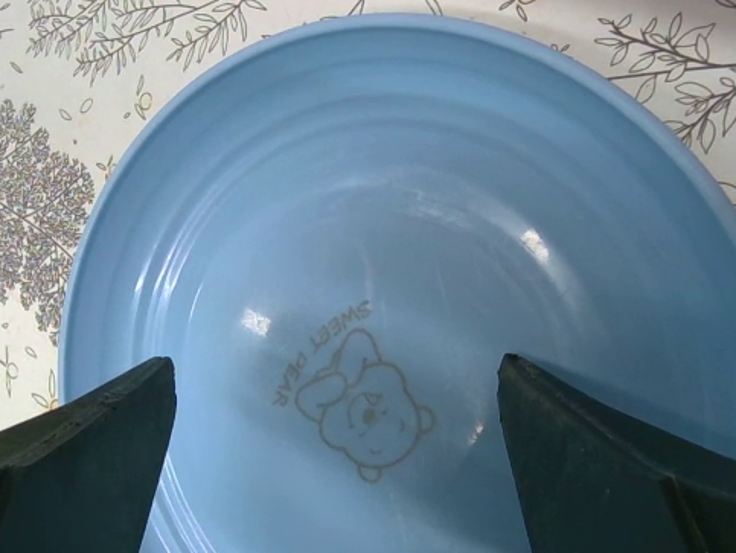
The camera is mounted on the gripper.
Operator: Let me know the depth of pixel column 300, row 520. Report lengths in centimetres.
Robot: 18.0 cm
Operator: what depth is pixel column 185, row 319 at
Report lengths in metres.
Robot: 0.196 m
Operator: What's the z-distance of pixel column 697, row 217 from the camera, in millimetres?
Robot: 119 mm
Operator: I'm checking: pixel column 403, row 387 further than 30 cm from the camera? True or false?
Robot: False
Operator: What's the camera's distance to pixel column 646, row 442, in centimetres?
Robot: 9.1 cm
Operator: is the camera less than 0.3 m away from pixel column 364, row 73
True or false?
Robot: True
